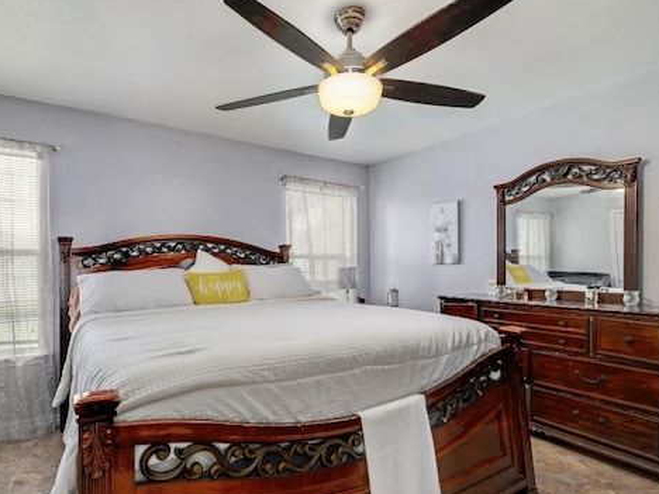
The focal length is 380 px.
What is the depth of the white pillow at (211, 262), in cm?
332.0
